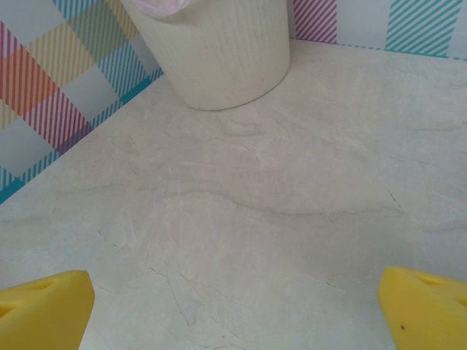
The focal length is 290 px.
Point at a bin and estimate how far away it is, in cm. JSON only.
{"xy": [221, 51], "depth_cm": 38.9}
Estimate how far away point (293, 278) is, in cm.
27.7
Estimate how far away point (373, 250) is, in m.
0.271
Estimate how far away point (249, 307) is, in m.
0.272
